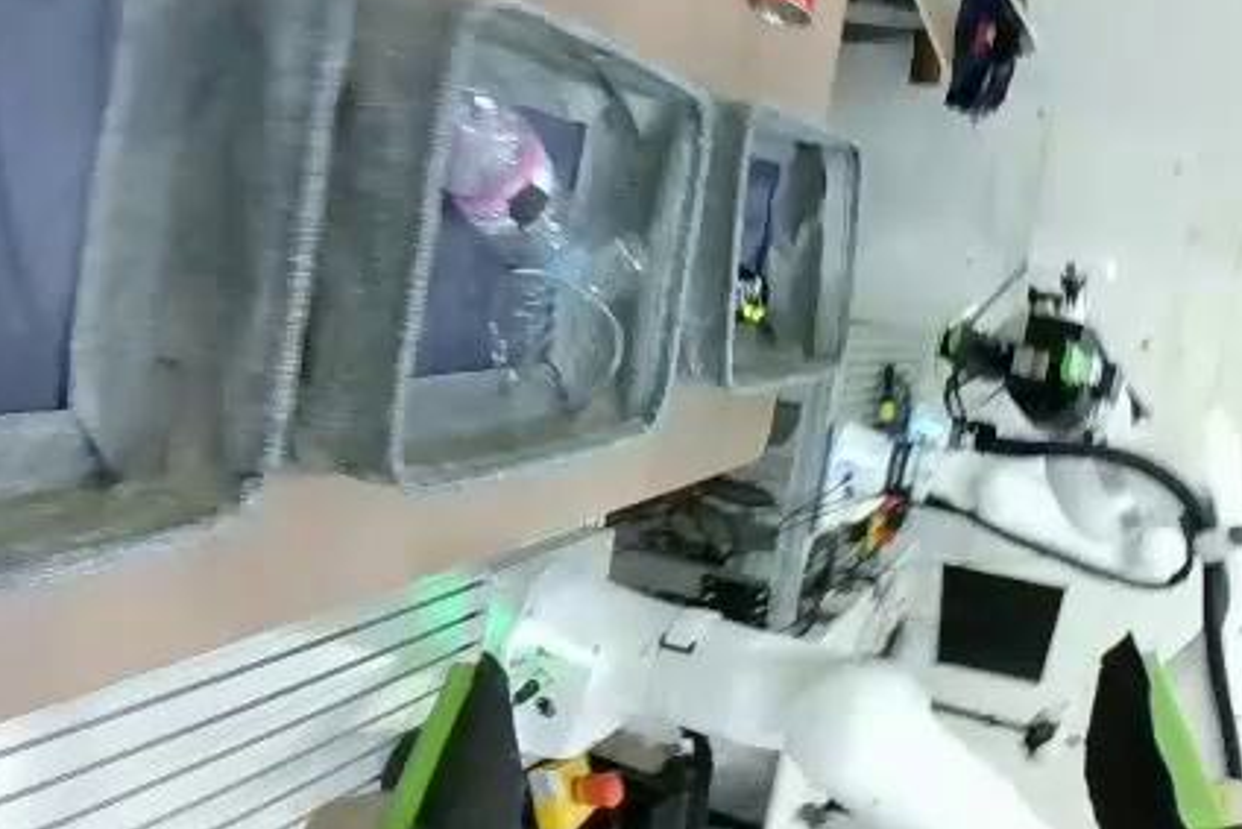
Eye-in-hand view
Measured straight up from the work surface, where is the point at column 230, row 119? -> 4.2 cm
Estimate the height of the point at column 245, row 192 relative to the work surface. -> 5.8 cm
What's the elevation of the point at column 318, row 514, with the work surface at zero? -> 0.0 cm
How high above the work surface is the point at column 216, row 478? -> 6.6 cm
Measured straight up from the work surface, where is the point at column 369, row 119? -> 4.9 cm
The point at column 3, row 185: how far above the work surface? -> 0.0 cm
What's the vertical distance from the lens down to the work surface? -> 34.6 cm
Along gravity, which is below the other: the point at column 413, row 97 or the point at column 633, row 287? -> the point at column 633, row 287
